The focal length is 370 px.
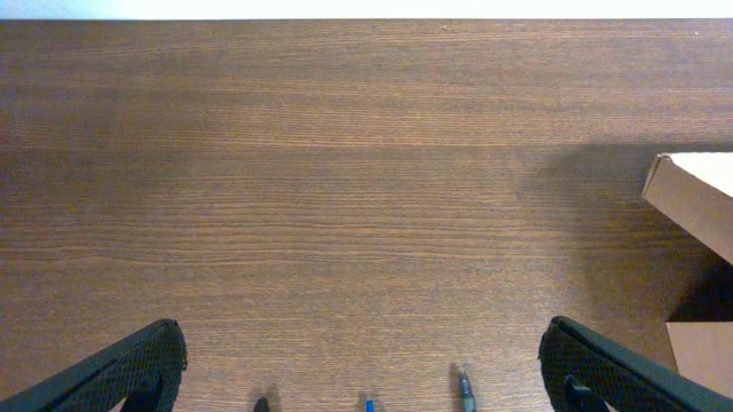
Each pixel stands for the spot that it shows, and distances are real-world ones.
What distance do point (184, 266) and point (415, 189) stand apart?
0.20 m

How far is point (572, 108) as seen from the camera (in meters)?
0.36

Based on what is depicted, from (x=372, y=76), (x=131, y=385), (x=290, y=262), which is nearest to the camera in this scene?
(x=131, y=385)

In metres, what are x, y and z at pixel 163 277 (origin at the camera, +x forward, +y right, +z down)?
(0.302, -0.167, 0.058)

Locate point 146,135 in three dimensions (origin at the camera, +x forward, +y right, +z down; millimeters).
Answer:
(342, -206, -66)

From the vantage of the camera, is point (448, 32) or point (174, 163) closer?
point (174, 163)

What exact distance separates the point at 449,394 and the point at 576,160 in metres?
0.23

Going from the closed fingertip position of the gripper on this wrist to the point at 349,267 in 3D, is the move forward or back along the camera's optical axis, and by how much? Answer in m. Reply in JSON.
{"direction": "forward", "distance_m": 0.212}

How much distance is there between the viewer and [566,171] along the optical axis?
0.34 m

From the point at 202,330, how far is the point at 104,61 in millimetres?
287

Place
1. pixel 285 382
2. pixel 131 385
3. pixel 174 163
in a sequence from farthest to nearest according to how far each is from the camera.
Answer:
pixel 174 163
pixel 285 382
pixel 131 385

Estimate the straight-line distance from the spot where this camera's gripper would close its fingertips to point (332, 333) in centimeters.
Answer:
20.8

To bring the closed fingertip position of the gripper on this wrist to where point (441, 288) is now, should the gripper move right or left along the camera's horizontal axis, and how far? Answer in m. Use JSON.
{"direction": "right", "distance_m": 0.061}

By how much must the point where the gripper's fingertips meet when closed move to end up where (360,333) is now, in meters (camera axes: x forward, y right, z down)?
(0.196, -0.005, 0.066)

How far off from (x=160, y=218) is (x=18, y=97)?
19.6 cm

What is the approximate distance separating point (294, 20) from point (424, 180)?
22.0 cm

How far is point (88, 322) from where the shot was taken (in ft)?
0.95

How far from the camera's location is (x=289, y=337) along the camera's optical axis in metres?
0.29

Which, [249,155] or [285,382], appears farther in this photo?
[249,155]

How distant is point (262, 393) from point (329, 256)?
0.372ft

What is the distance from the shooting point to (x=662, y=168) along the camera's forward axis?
11.63 inches

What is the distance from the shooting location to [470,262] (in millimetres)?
310

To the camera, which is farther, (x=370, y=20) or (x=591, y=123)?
(x=370, y=20)

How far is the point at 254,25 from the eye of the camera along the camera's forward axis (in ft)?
1.26

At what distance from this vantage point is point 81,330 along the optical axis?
0.944 feet

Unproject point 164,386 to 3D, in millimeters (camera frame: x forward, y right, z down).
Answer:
(87, -48, 42)

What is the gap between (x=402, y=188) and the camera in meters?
0.33
